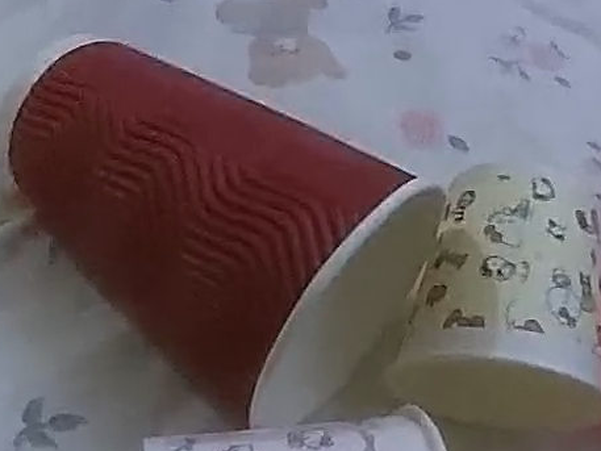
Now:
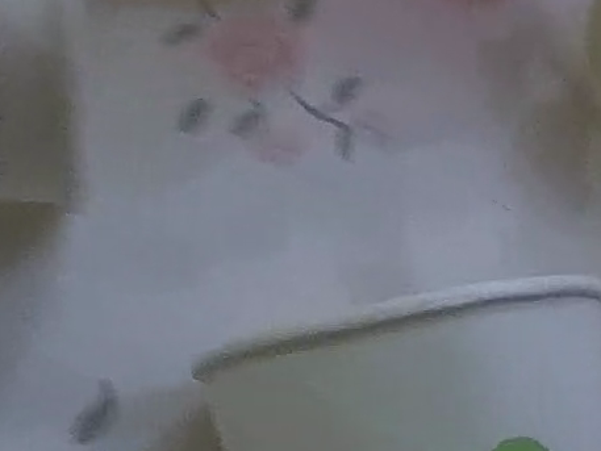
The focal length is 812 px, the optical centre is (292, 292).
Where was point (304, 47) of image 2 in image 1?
out of view
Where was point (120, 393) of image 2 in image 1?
out of view
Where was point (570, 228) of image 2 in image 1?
out of view
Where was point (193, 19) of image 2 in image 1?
out of view
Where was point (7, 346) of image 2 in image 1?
out of view
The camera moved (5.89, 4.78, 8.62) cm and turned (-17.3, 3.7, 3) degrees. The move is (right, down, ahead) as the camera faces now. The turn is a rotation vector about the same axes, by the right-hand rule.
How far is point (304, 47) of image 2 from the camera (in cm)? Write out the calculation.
Same point in image 1: out of view, so can't triangulate
Depth by eye ≈ 18.8 cm
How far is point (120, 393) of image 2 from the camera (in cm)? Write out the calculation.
Same point in image 1: out of view, so can't triangulate
Depth by eye ≈ 15.3 cm
